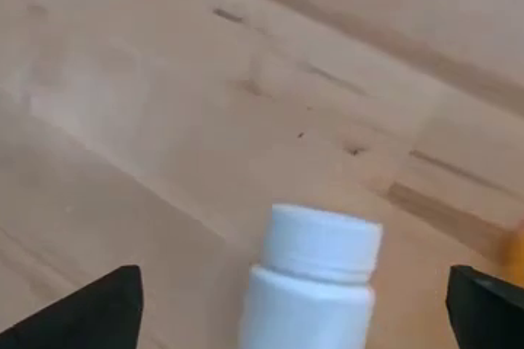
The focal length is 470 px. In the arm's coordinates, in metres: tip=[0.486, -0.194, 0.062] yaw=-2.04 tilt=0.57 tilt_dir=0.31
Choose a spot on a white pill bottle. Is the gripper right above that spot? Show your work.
White pill bottle: at (309, 295)
Where the gripper would land: (333, 271)
Error right in the picture ≈ -0.007 m
Error up in the picture ≈ -0.007 m
Picture right, in the arm's axes = (cos(yaw), sin(yaw)) = (cos(-2.04), sin(-2.04)) = (-0.452, -0.892)
Picture up, in the arm's axes = (-sin(yaw), cos(yaw)) = (0.892, -0.452)
Move = error right * picture right + error up * picture up = -0.007 * (-0.452, -0.892) + (-0.007) * (0.892, -0.452) = (-0.003, 0.009) m
Target = tip + move = (0.486, -0.194) + (-0.003, 0.009) = (0.483, -0.185) m
Distance to move = sqrt((-0.003)^2 + 0.009^2) = 0.009 m
Lined up (within 0.02 m)? 0.009 < 0.02, so yes
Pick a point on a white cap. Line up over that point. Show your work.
White cap: at (322, 243)
Where the gripper would land: (333, 271)
Error right in the picture ≈ -0.003 m
Error up in the picture ≈ 0.008 m
Picture right, in the arm's axes = (cos(yaw), sin(yaw)) = (cos(-2.04), sin(-2.04)) = (-0.452, -0.892)
Picture up, in the arm's axes = (-sin(yaw), cos(yaw)) = (0.892, -0.452)
Move = error right * picture right + error up * picture up = -0.003 * (-0.452, -0.892) + 0.008 * (0.892, -0.452) = (0.008, -0.001) m
Target = tip + move = (0.486, -0.194) + (0.008, -0.001) = (0.494, -0.195) m
Distance to move = sqrt(0.008^2 + (-0.001)^2) = 0.008 m
Lined up before moving (within 0.02 m)? 0.008 < 0.02, so yes
